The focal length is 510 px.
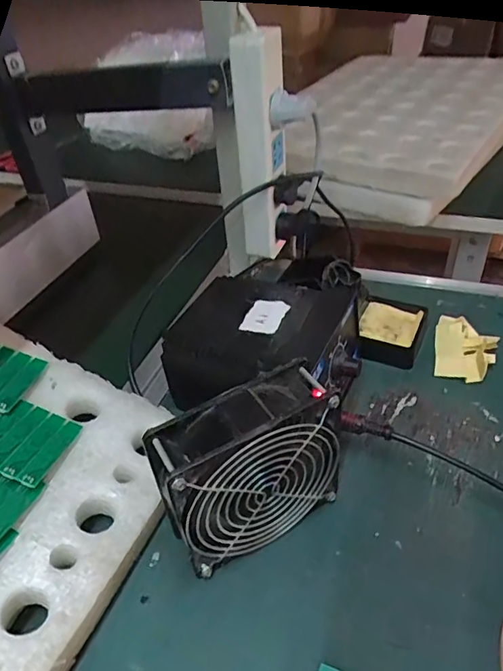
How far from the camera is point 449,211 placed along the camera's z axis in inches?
27.56

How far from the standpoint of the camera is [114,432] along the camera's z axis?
39.8 cm

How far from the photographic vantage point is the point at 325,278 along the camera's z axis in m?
0.48

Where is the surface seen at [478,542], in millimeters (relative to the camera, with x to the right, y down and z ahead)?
(160, 146, 359)

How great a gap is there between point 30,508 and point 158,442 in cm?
11.5

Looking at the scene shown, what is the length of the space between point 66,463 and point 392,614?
24.5 centimetres

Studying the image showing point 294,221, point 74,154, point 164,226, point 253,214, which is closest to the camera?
point 253,214

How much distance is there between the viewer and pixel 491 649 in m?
0.30

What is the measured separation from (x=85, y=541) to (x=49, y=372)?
0.15 meters

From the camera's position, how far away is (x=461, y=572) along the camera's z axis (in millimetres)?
342

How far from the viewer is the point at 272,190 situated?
1.730 feet

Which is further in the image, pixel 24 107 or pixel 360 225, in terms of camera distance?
pixel 360 225

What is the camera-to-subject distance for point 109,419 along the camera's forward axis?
40.6 centimetres

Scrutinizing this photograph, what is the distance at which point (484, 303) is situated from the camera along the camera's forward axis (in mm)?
553

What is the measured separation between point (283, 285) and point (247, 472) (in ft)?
0.66

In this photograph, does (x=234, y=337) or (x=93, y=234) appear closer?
(x=234, y=337)

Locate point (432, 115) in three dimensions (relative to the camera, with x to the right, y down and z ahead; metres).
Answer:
(0.274, -0.334, 0.771)

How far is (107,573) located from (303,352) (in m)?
0.21

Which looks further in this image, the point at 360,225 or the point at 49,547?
the point at 360,225

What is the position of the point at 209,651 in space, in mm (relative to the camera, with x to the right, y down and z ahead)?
(-26, 194, 312)

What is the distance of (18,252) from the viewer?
0.57 m

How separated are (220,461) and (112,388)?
172 millimetres

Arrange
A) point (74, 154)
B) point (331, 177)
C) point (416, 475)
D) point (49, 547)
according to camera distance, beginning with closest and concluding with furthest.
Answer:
point (49, 547)
point (416, 475)
point (331, 177)
point (74, 154)
